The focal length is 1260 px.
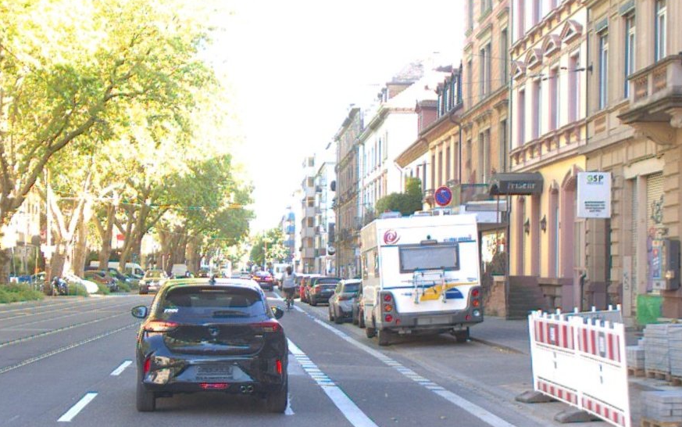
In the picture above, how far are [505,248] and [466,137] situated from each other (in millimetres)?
15078

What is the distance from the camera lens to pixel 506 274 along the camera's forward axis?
41.4 m

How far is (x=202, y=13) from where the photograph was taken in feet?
193

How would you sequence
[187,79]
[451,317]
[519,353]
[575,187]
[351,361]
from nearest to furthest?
[351,361]
[519,353]
[451,317]
[575,187]
[187,79]

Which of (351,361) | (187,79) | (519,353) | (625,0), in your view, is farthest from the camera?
(187,79)

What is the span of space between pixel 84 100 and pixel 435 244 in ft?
110

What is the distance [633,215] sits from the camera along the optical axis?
1269 inches

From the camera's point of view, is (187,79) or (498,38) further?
(187,79)

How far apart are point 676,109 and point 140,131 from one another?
42.6m

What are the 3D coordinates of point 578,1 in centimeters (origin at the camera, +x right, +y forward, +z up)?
(674, 3688, 574)

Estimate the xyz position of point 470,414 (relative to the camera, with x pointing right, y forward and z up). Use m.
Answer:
(1.50, 14.76, -2.22)

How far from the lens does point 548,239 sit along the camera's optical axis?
40542 mm

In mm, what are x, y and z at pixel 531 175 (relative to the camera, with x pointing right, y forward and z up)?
(6145, 41464, 1144)

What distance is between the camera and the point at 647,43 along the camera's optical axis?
30266mm

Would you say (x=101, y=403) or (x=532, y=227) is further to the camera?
(x=532, y=227)

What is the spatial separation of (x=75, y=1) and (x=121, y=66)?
580 cm

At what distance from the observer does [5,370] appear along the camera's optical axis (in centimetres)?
1926

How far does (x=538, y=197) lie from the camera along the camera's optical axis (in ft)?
140

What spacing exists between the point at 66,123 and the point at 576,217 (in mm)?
29550

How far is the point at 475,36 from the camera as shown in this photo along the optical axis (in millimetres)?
53607

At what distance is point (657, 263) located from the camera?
28064 millimetres

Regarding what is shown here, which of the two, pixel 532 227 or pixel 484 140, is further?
pixel 484 140

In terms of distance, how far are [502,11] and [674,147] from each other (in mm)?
20865
